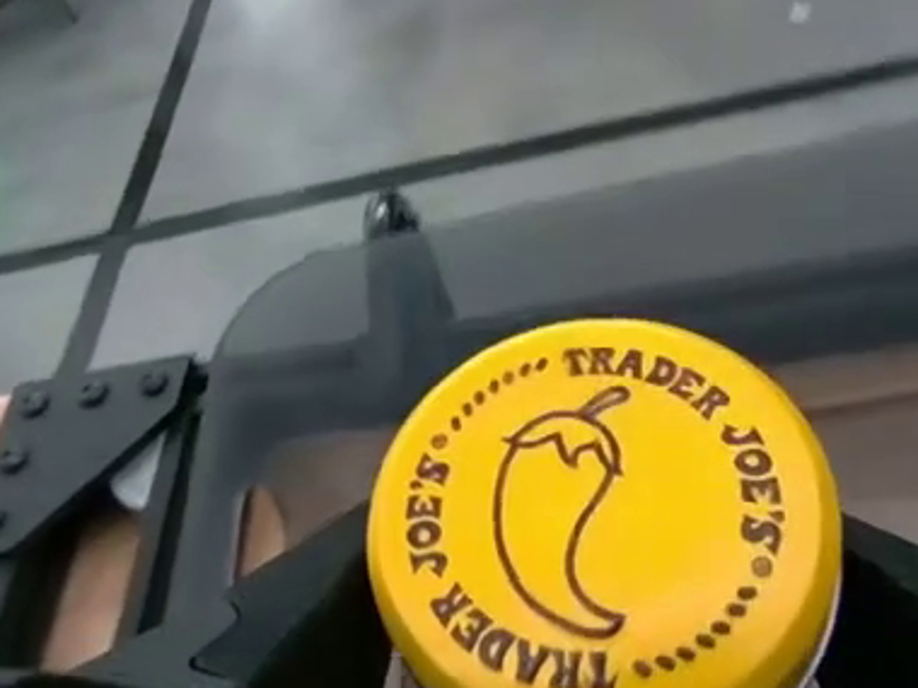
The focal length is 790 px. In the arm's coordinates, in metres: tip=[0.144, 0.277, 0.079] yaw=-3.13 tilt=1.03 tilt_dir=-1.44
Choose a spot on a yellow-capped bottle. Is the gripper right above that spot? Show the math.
Yellow-capped bottle: at (600, 541)
Spot straight below the gripper: (577, 539)
Error right in the image ~ 0.005 m
Error up in the image ~ -0.018 m
Image right, in the arm's axes = (cos(yaw), sin(yaw)) = (cos(-3.13), sin(-3.13)) = (-1.000, -0.012)
Image up, in the arm's axes = (-sin(yaw), cos(yaw)) = (0.012, -1.000)
Move = error right * image right + error up * image up = 0.005 * (-1.000, -0.012) + (-0.018) * (0.012, -1.000) = (-0.005, 0.018) m
Target = tip + move = (0.144, 0.277) + (-0.005, 0.018) = (0.139, 0.295) m
Distance to move = sqrt((-0.005)**2 + 0.018**2) = 0.019 m
Lined up (within 0.02 m)? 0.019 < 0.02, so yes
